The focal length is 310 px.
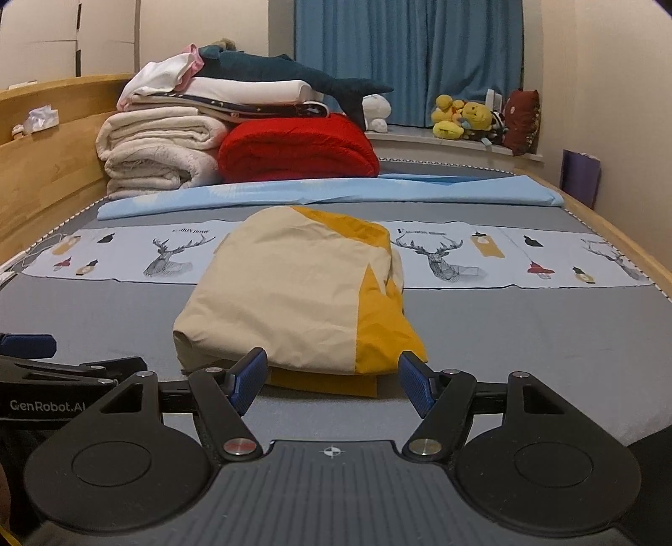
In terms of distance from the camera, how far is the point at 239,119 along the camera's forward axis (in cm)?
107.0

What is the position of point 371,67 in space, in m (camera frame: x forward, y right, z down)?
(1.821, 0.261, -1.499)

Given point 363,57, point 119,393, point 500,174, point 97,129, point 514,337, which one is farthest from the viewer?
point 363,57

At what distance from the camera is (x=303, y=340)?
1.121ft

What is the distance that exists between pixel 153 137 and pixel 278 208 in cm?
85.3

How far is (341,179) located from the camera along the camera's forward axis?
3.459 ft

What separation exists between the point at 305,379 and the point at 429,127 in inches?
84.03

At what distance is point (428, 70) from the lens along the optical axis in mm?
1799

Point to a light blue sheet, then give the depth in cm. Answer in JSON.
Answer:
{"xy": [336, 190], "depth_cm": 100.7}

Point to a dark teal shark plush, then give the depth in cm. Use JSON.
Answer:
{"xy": [293, 75], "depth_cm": 106.3}

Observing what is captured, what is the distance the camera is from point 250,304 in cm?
37.3

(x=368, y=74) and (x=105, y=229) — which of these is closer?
(x=105, y=229)

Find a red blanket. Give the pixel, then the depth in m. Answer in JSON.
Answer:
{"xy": [293, 146], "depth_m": 1.007}

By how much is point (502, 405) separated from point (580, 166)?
1.670 metres

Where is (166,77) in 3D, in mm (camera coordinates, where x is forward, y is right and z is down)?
(945, -682, -834)

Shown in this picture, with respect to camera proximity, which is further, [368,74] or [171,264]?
[368,74]

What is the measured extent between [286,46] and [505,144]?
4.735 ft

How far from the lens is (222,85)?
102.3 cm

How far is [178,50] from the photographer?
4.040 feet

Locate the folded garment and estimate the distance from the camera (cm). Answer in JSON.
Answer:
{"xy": [290, 294], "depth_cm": 39.9}

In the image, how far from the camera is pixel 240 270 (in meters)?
0.441
